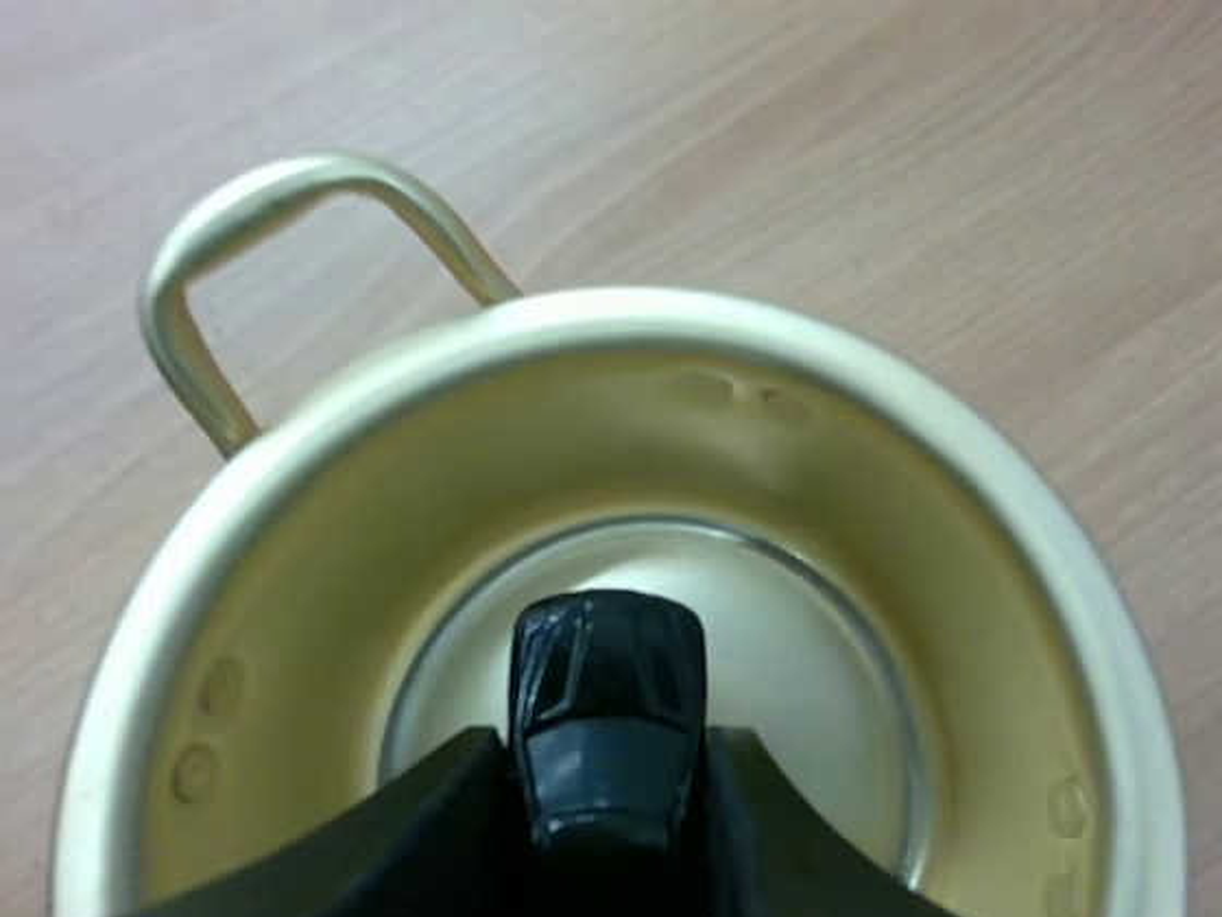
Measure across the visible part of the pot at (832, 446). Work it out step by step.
Actual span ≈ 15.0 cm
Opposite edges: (166, 539), (1141, 641)
Span in the image = √((1141 − 166)² + (641 − 539)²) = 980 px
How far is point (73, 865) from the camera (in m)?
0.120
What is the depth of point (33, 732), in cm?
19.7
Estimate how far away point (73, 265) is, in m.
0.228
